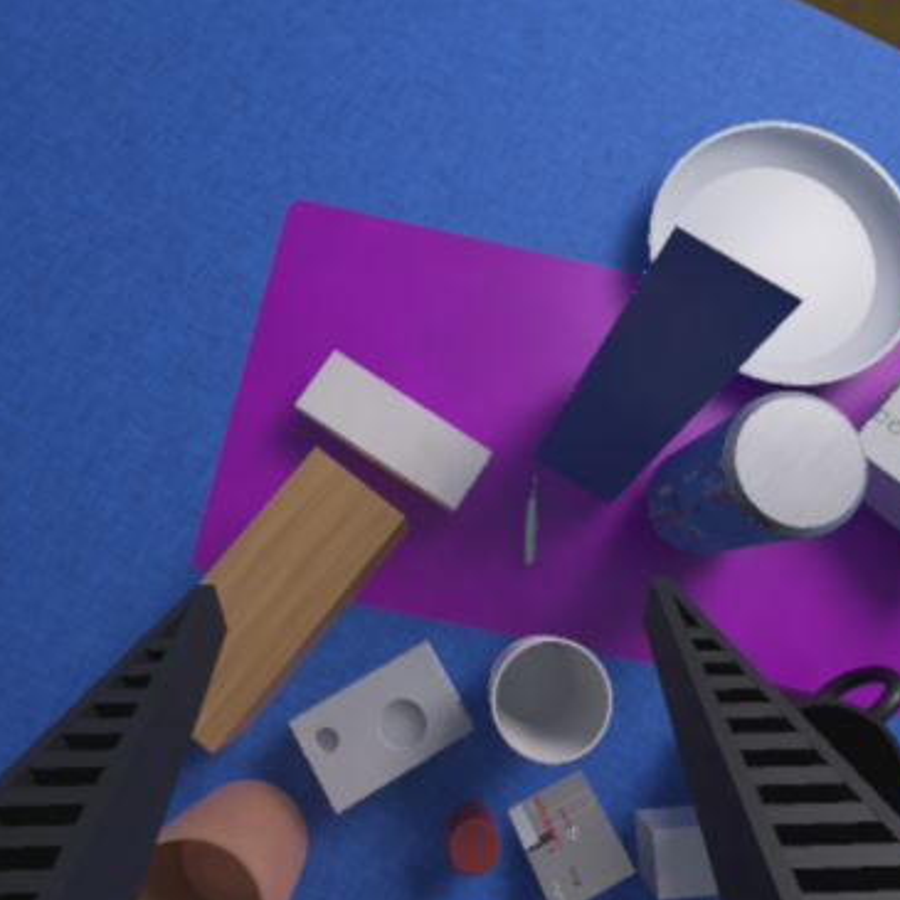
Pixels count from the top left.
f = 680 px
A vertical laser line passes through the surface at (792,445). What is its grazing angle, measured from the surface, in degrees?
90

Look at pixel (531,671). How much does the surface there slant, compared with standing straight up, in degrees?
90

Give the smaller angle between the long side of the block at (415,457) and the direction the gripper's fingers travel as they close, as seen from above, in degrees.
34

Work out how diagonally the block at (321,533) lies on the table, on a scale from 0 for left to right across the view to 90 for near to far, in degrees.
52

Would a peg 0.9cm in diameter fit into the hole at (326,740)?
yes

